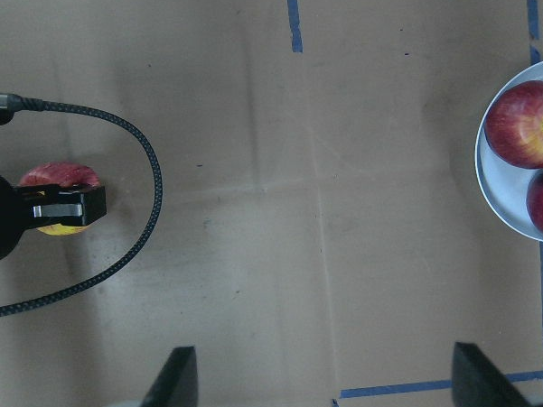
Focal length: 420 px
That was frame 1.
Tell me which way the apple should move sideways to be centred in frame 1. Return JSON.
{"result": "left"}
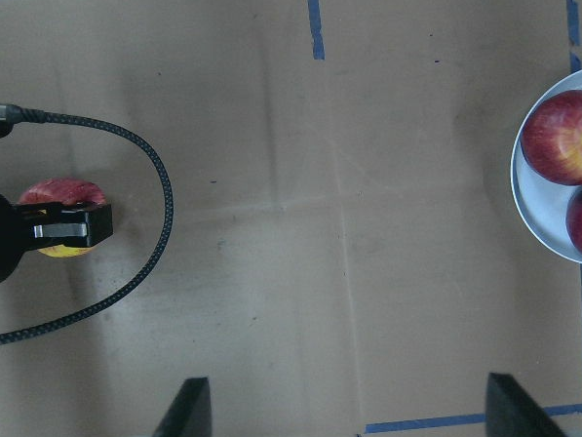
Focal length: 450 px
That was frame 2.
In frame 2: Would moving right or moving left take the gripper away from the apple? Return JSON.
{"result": "left"}
